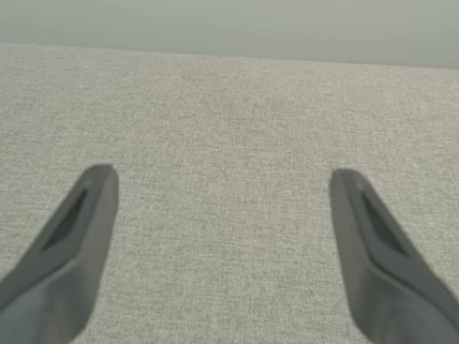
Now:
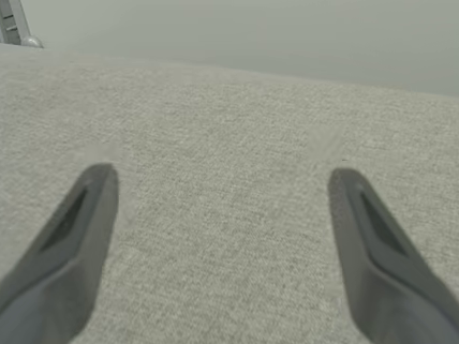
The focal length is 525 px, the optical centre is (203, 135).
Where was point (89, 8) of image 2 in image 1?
out of view
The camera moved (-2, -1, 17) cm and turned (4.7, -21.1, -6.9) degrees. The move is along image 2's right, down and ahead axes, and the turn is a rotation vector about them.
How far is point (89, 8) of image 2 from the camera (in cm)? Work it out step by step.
Match in image 1: out of view, so can't triangulate
Depth ≈ 71.5 cm
